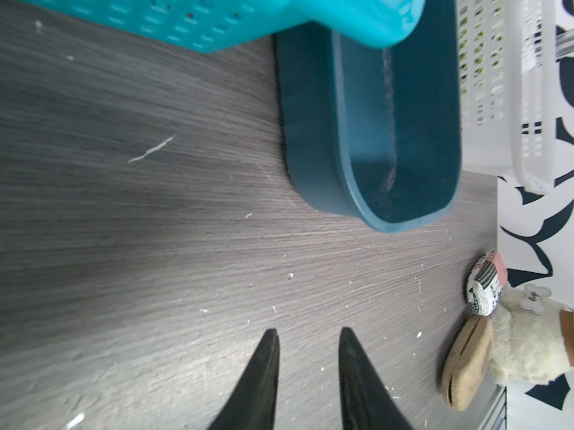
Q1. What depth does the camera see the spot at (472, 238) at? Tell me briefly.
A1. Its depth is about 419 mm.

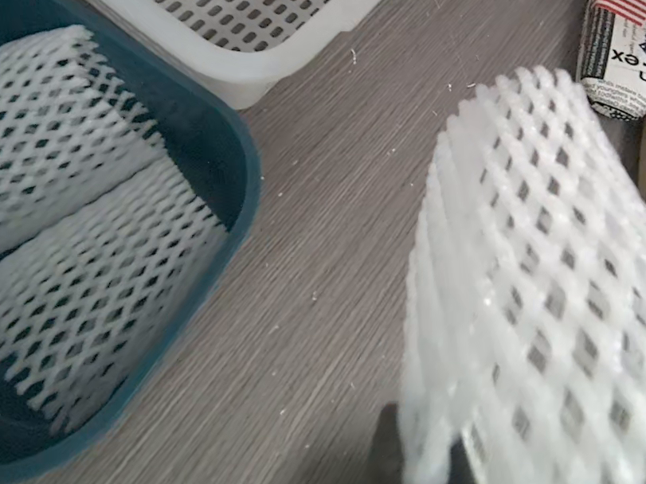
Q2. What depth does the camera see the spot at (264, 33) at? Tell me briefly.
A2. Its depth is about 349 mm.

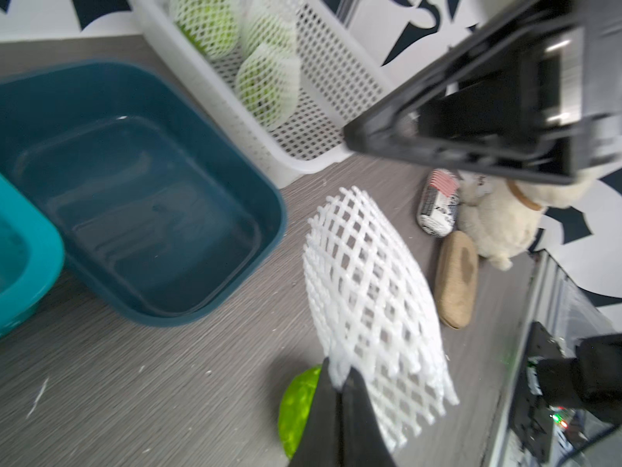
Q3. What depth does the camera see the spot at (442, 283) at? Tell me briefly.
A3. Its depth is about 379 mm.

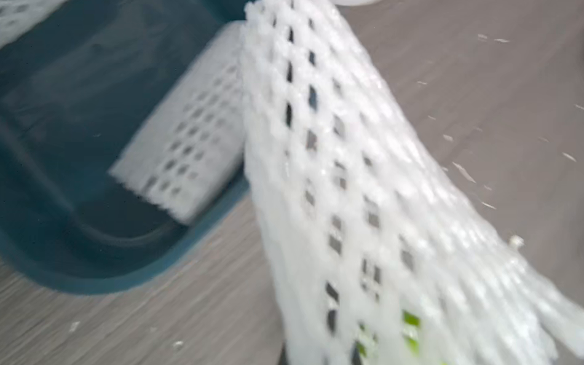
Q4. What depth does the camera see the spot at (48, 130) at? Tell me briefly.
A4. Its depth is about 236 mm.

